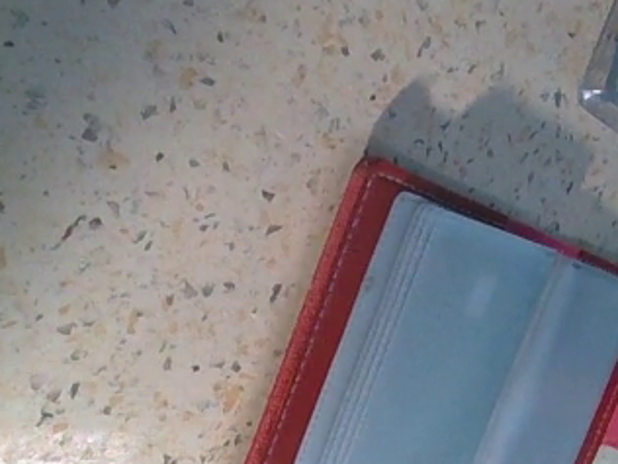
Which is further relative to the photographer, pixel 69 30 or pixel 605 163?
pixel 605 163

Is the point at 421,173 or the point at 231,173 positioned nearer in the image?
the point at 231,173

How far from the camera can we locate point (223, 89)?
14.1 cm

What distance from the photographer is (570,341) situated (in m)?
0.233

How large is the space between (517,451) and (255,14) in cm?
16.0

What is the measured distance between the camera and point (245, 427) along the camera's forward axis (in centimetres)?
16.8

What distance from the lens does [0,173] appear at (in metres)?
0.120

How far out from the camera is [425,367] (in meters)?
0.181

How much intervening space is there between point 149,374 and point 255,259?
0.103 feet

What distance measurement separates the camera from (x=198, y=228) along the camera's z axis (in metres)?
0.146

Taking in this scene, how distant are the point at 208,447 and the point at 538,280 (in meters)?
0.099

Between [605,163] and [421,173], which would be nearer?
[421,173]

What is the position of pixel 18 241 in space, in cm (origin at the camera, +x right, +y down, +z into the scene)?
(-4.7, 0.2, 12.5)

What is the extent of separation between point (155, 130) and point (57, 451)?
6.2 centimetres

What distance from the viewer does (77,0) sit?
0.395 feet

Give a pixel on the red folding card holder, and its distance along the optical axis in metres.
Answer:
[460, 378], 0.192 metres

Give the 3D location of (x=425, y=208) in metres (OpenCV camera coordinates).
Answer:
(0.025, -0.005, 0.167)

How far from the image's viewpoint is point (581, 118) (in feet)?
0.705
